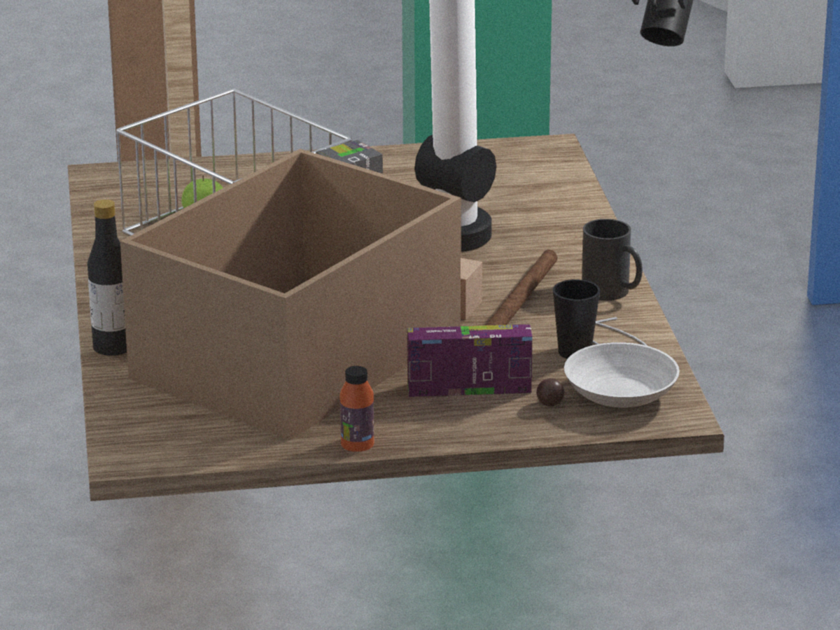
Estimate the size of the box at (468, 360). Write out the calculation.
Real span ≈ 17.5 cm
Edges: (407, 362), (531, 358)
Span in the image = sqrt((531 - 407)^2 + (362 - 358)^2) = 124 px
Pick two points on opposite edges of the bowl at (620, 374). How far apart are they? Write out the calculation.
Real span ≈ 15.8 cm
Edges: (566, 374), (678, 374)
Span in the image = 678 - 566 = 112 px
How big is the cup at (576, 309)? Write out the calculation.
Real span ≈ 10.6 cm
Edges: (576, 279), (576, 351)
Span in the image = 351 - 279 = 72 px
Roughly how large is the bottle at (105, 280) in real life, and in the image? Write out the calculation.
Real span ≈ 23.7 cm
Edges: (100, 199), (110, 354)
Span in the image = sqrt((110 - 100)^2 + (354 - 199)^2) = 155 px
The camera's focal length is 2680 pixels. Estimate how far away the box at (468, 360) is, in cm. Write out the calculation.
Distance from the camera = focal length * real span / span in the image = 2680 * 17.5 / 124 = 378.2 cm
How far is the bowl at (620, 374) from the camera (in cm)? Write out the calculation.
Distance from the camera = focal length * real span / span in the image = 2680 * 15.8 / 112 = 378.1 cm
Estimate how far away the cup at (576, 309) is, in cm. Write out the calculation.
Distance from the camera = focal length * real span / span in the image = 2680 * 10.6 / 72 = 394.6 cm
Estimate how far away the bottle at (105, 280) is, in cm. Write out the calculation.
Distance from the camera = focal length * real span / span in the image = 2680 * 23.7 / 155 = 409.8 cm
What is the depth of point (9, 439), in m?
5.340
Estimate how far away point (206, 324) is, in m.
3.708
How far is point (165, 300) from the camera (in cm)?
374.1
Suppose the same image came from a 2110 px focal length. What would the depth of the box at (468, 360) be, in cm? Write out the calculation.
Distance from the camera = focal length * real span / span in the image = 2110 * 17.5 / 124 = 297.8 cm
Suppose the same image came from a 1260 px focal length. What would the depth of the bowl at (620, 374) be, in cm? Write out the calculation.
Distance from the camera = focal length * real span / span in the image = 1260 * 15.8 / 112 = 177.8 cm
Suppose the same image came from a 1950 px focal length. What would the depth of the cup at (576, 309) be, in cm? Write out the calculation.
Distance from the camera = focal length * real span / span in the image = 1950 * 10.6 / 72 = 287.1 cm
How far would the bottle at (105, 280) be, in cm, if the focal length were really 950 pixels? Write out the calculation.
Distance from the camera = focal length * real span / span in the image = 950 * 23.7 / 155 = 145.3 cm
